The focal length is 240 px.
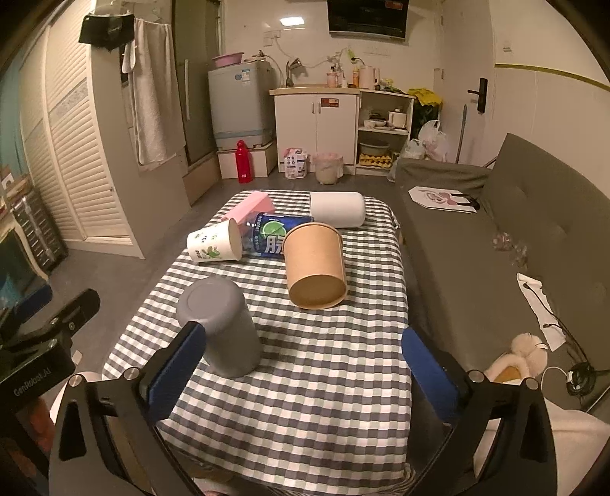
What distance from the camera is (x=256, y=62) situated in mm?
1413

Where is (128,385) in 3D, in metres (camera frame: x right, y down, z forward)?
(-0.059, 0.043, 0.053)

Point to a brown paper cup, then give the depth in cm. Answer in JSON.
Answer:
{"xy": [314, 264], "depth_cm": 27.3}

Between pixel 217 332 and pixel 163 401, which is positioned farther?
pixel 217 332

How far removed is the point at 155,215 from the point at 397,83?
237.4 cm

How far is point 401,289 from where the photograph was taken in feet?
1.084

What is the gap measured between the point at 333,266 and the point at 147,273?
1.240 meters

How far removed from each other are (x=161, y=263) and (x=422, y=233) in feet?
4.353

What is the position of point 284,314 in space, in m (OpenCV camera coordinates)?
(-0.028, 0.078, 0.305)

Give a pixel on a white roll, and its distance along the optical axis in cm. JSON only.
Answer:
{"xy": [337, 209], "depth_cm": 41.7}

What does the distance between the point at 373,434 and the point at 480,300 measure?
585 mm

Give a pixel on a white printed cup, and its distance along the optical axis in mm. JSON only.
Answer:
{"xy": [215, 242], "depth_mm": 349}

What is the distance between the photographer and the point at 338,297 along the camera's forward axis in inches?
12.04

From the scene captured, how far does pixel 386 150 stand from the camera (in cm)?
197.3

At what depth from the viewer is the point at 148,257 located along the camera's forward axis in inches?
47.46

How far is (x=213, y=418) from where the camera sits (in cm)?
19.1

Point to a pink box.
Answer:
(251,206)

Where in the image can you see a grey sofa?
(534, 244)

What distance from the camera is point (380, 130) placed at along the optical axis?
1802 millimetres

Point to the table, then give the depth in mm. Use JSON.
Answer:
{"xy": [324, 400], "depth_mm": 212}

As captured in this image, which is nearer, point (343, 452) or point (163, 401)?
point (163, 401)

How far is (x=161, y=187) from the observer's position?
127.8cm

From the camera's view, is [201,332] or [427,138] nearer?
[201,332]
